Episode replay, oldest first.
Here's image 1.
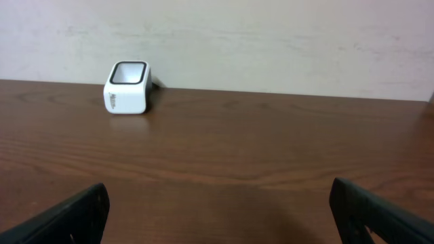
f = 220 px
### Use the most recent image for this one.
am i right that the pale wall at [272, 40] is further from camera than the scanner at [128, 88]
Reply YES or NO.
YES

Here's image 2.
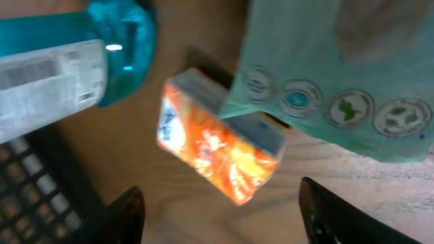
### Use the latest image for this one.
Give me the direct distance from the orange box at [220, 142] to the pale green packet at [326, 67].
6.4 cm

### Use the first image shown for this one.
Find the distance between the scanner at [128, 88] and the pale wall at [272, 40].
34.8 cm

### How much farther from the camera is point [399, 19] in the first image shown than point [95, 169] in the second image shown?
14.6 cm

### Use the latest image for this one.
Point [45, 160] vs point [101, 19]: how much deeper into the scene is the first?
21.6 cm

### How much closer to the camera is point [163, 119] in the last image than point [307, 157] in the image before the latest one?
23.7 cm

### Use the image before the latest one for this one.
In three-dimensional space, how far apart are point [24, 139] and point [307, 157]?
50.0 cm

